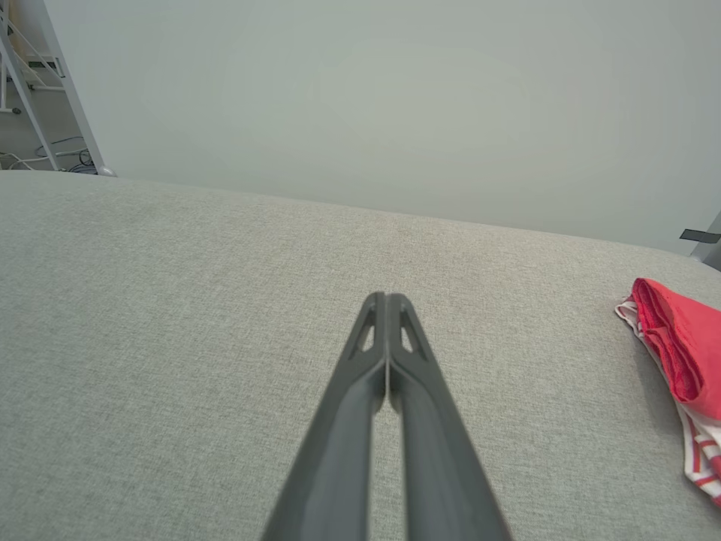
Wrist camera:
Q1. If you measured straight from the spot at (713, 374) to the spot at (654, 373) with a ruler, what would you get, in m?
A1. From the spot at (713, 374) to the spot at (654, 373) it is 0.047 m.

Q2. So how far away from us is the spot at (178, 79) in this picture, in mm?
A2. From the viewpoint of this photo, the spot at (178, 79) is 649 mm away.

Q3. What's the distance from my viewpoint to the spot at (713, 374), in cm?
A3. Seen from the camera, the spot at (713, 374) lies at a depth of 22.4 cm.

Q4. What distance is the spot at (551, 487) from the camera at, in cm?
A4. The z-distance from the camera to the spot at (551, 487) is 20.4 cm.

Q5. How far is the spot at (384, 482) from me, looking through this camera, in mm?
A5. The camera sees the spot at (384, 482) at a depth of 204 mm.

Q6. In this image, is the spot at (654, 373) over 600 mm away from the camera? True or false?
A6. False.

